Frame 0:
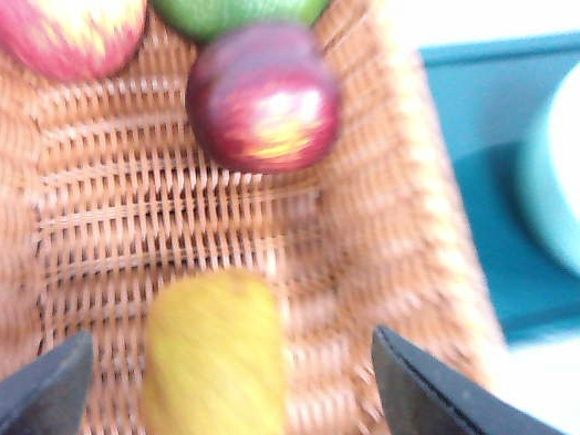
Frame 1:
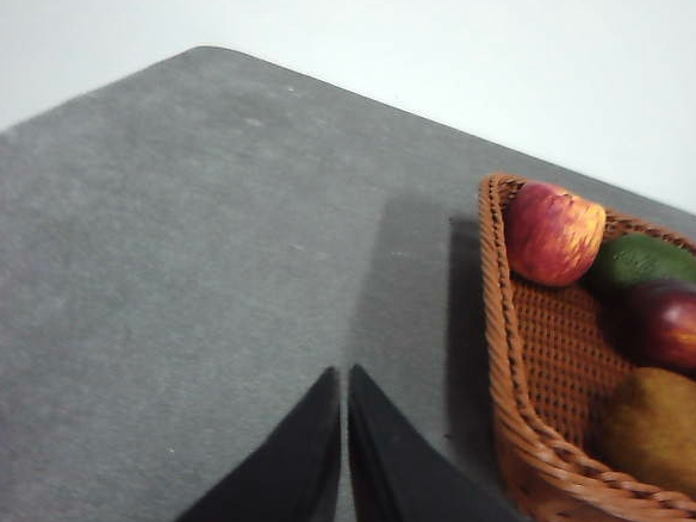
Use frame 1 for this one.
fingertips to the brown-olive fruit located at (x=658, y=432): right 14.3 cm / down 9.5 cm / forward 10.1 cm
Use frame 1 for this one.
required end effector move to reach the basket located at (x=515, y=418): right 6.5 cm / down 6.4 cm / forward 7.1 cm
